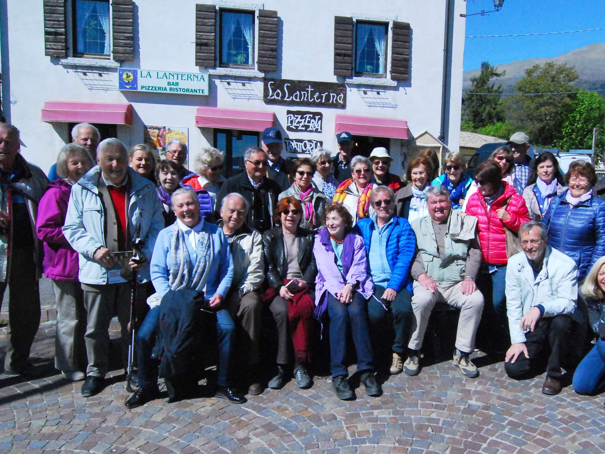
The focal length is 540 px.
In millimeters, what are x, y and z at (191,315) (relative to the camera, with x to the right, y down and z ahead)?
(-789, 635, 3941)

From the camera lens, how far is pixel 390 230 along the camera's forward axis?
4.76 metres

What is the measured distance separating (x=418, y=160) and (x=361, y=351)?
2.19m

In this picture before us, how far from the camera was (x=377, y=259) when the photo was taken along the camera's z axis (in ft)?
15.6

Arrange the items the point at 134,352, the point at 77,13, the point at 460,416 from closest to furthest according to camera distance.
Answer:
the point at 460,416, the point at 134,352, the point at 77,13

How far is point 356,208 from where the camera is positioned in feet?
17.4

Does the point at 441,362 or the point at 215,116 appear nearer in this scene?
the point at 441,362

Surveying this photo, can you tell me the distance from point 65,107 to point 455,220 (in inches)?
438

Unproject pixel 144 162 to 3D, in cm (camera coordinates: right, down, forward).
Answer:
(-141, -58, 497)

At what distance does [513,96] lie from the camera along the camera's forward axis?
42115 millimetres

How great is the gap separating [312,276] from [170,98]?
397 inches

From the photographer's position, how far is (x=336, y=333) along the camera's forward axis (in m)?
4.30

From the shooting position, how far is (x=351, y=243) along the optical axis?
15.2ft

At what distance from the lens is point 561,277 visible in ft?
13.9

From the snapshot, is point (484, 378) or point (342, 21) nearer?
point (484, 378)

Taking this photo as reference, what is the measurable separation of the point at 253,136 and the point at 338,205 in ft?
31.6

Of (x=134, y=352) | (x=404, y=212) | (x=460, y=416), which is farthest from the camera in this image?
(x=404, y=212)

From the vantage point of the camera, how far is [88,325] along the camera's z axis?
423 centimetres

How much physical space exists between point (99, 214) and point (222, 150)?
32.2 feet

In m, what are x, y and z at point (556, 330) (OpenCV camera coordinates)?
(2.03, 0.83, 4.16)

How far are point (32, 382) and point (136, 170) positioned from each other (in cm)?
193

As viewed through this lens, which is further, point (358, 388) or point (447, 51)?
point (447, 51)

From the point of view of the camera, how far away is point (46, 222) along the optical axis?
14.0 feet
